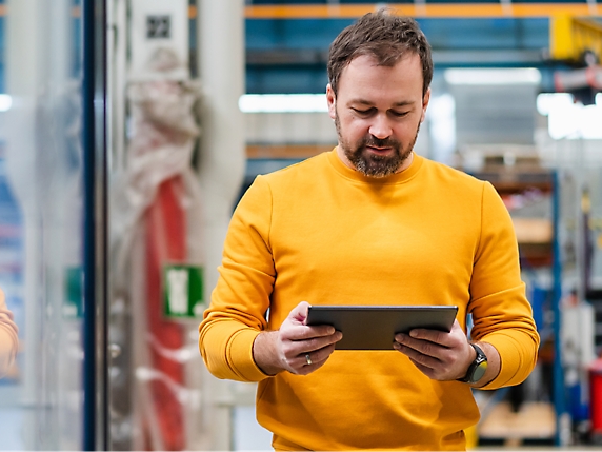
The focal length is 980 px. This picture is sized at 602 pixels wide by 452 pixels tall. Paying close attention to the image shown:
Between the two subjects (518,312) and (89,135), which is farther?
(89,135)

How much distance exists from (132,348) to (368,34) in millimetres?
2659

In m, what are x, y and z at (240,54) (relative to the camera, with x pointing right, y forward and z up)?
(-0.27, 4.37, 0.77)

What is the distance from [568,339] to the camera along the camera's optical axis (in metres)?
10.3

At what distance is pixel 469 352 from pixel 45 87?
1.61 metres

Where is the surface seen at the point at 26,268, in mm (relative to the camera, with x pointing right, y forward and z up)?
(-761, 2668, -117)

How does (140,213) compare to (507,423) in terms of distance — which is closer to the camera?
(140,213)

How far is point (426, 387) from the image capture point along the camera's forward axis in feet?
6.17

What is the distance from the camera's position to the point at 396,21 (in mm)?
1878

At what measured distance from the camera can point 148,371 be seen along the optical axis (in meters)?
4.20

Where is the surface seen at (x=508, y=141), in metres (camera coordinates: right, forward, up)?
(2.01, 9.58, 0.81)

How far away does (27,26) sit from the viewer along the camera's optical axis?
249cm

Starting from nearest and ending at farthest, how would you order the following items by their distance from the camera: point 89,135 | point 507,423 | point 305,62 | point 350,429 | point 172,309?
point 350,429 < point 89,135 < point 172,309 < point 507,423 < point 305,62

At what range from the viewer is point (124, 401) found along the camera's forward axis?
13.7 feet

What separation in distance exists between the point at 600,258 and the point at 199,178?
37.0 ft

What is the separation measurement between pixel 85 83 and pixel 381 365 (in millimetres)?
1861

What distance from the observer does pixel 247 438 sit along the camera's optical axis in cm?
742

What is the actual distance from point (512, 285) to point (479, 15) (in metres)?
13.0

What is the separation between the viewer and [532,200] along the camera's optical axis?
35.6ft

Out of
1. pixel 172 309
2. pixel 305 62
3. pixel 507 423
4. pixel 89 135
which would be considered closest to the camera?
pixel 89 135

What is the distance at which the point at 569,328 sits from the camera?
10.4 metres

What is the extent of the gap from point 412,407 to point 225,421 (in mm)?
2553

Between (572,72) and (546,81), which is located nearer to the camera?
(572,72)
